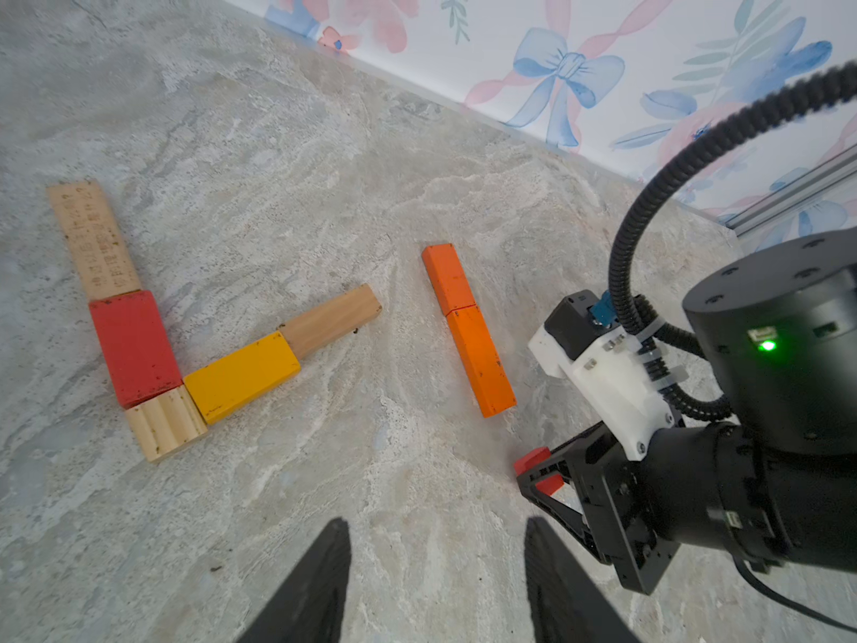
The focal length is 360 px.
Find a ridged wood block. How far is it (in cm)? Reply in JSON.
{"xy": [166, 423], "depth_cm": 20.0}
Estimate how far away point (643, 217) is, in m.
0.14
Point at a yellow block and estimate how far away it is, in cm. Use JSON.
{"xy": [242, 376], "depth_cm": 22.4}
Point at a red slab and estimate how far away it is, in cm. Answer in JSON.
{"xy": [133, 348], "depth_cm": 20.5}
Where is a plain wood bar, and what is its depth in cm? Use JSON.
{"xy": [94, 239], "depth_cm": 21.5}
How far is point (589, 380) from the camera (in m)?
0.21
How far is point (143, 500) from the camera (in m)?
0.20
